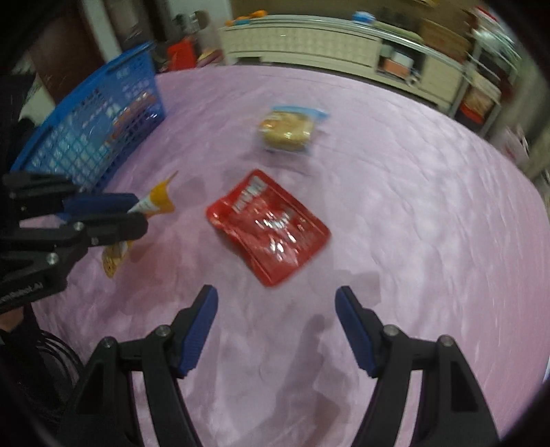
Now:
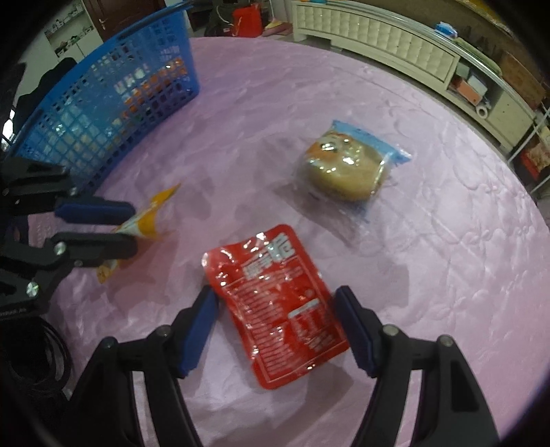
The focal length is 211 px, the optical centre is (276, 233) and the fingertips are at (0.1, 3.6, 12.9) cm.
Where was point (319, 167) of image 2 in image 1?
[269, 132]
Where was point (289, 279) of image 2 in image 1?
[266, 202]
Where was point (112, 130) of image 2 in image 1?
[104, 150]
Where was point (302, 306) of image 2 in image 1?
[280, 216]
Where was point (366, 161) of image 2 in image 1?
[299, 122]
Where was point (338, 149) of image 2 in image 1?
[279, 119]
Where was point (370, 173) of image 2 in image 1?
[304, 127]
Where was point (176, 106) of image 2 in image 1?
[151, 128]
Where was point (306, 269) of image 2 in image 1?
[277, 192]
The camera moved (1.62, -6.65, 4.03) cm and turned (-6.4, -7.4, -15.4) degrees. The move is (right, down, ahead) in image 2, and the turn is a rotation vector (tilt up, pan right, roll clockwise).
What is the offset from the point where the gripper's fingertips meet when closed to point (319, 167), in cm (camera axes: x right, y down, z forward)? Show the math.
In image 1: (269, 132)
Lens distortion: too large to triangulate
Estimated depth ≈ 12.5 cm
Right of the camera ≈ 2.7 cm
Down from the camera ≈ -4.1 cm
Offset = (right, down, depth) - fingertips = (2.7, -4.1, 12.5) - (0.1, 3.6, 12.9) = (2.6, -7.7, -0.4) cm
Would the fingertips close on that exact spot? no
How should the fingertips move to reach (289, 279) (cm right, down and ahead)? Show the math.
In image 1: (266, 202)
Lens distortion: small
Without the rotation = (266, 202) rotated by (6.4, 7.4, 15.4) degrees = (305, 180)
Parallax in y = 180 - 279 = -99 px
Pixels from centre = 180 - 233 = -53 px
Depth = (focal length * move down - pixels from centre * move ahead) / parallax = (211 * (-6.65) - (-53) * 4.03) / (-99) = (-1403.15 - (-213.59)) / (-99) = -1189.56 / (-99) = 12.0 cm
Right of the camera = (x - centre x) * depth / focal length = (289 - 276) * 12.0 / 211 = 0.7 cm
Down from the camera = (y - centre y) * depth / focal length = (279 - 233) * 12.0 / 211 = 2.6 cm
Offset = (right, down, depth) - fingertips = (0.7, 2.6, 12.0) - (0.1, 3.6, 12.9) = (0.6, -1.0, -0.9) cm
Would the fingertips close on that exact spot? maybe
